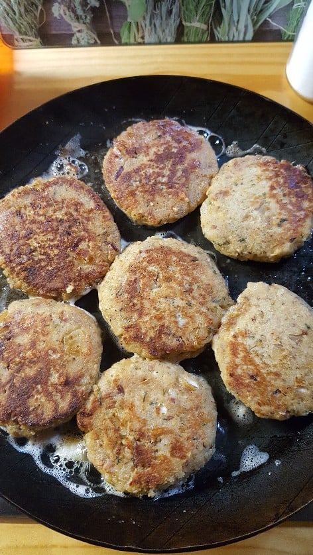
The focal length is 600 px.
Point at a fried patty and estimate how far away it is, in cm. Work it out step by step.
Pixel: (148, 425)
Edges: (97, 469), (203, 379)
Apparent size = sqrt((203 - 97)**2 + (469 - 379)**2) = 139 px
Actual size ~ 8.0 cm
Distance = focal length * actual size / apparent size = 600 * 8.0 / 139 = 34.5 cm
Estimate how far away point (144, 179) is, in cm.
39.9
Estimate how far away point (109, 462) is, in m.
0.338
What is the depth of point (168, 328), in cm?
35.9
